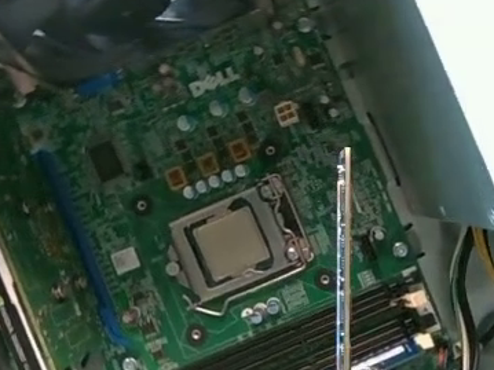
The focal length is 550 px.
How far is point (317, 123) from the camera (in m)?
0.29
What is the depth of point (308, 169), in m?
0.30
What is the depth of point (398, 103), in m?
0.23
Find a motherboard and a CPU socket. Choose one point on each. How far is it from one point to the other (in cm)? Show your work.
Motherboard: pixel (124, 231), depth ≈ 29.4 cm
CPU socket: pixel (244, 242), depth ≈ 28.9 cm
Gap in the image plane ≈ 6.6 cm
Depth gap = 29.4 − 28.9 = 0.5 cm
Distance = √(gap in the image plane² + depth gap²) = √(6.6² + 0.5²) = 6.6 cm
